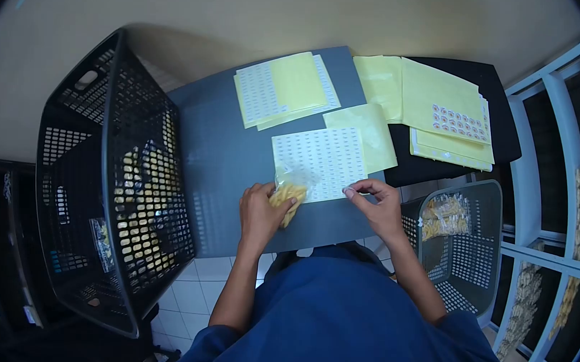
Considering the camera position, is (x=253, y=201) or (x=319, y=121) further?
(x=319, y=121)

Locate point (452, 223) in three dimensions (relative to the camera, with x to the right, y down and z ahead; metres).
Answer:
(0.717, 0.183, 0.765)

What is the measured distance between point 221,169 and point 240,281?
0.915 feet

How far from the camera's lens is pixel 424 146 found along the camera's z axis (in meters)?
0.51

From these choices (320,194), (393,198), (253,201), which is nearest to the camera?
(393,198)

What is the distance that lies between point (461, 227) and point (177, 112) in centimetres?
117.1

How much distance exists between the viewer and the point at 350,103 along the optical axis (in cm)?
49.2

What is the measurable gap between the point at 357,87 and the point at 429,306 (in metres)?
0.51

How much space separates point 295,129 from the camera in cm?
50.8

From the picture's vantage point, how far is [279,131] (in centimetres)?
51.4

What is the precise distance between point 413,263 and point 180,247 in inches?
18.64

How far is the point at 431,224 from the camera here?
78.5 centimetres

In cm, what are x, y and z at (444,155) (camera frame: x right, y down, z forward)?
(42.9, -7.3, 49.9)

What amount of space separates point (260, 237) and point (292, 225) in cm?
12.7

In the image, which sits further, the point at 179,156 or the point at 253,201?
the point at 179,156

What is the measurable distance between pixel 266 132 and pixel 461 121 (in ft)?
1.92

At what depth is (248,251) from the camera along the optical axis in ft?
1.23

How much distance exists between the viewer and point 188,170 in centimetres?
53.3

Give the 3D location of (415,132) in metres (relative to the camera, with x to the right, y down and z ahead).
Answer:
(0.345, -0.134, 0.529)

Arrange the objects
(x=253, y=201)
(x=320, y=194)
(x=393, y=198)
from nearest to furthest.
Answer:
(x=393, y=198) < (x=253, y=201) < (x=320, y=194)

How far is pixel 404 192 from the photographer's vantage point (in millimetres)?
1318

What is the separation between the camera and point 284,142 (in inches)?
20.06
